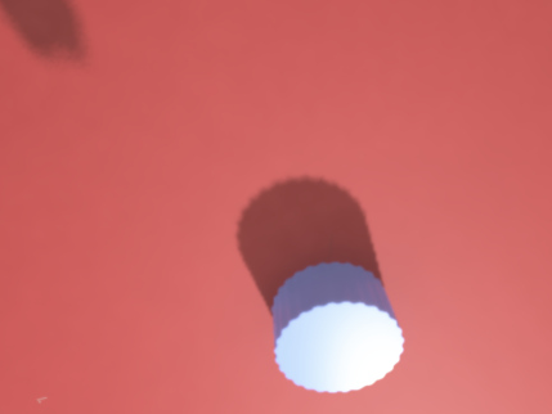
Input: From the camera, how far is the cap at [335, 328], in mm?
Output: Approx. 125 mm.
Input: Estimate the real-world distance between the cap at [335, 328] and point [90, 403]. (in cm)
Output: Approx. 10.4 cm.
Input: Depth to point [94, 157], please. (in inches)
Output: Approx. 4.5 in.
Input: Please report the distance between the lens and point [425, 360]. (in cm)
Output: Approx. 16.0 cm.
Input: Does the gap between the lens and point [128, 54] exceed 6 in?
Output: No.
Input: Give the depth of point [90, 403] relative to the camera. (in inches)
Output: Approx. 6.4 in.
